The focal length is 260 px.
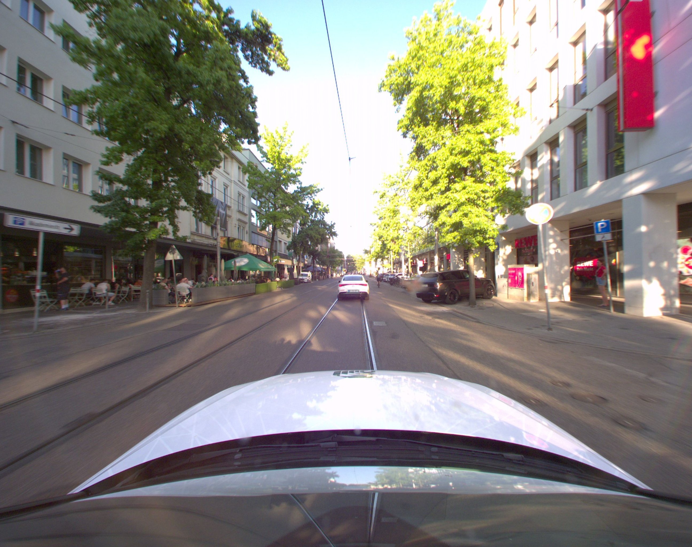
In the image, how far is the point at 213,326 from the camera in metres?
8.14

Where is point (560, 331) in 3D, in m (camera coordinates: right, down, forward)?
(5.43, 1.52, 6.70)

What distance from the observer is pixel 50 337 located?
22.4 ft

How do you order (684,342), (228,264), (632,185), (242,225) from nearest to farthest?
(684,342) → (632,185) → (228,264) → (242,225)

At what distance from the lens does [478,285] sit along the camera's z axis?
14.1 meters

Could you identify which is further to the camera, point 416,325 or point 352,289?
point 352,289

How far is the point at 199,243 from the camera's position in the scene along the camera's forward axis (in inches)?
893

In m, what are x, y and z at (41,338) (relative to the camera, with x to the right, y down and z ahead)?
(-7.97, 1.68, 6.68)

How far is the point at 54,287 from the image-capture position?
12.1 metres

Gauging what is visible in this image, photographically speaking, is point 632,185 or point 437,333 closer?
point 437,333

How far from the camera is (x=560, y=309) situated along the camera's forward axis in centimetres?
995

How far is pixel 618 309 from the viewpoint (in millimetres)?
9203

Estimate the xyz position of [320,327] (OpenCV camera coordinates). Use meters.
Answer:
(-0.88, 1.58, 7.49)

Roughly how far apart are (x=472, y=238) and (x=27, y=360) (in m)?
13.9

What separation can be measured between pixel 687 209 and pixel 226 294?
872 inches

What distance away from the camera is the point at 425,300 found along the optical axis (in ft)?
47.6

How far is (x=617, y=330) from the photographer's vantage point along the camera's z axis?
6.67 meters

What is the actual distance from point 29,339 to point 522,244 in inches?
779

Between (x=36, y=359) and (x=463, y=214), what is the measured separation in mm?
13699

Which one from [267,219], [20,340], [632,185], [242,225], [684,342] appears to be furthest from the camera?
[242,225]

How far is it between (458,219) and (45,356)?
13.2m

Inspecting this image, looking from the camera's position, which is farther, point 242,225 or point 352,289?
point 242,225

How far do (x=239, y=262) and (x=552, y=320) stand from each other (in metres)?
21.5
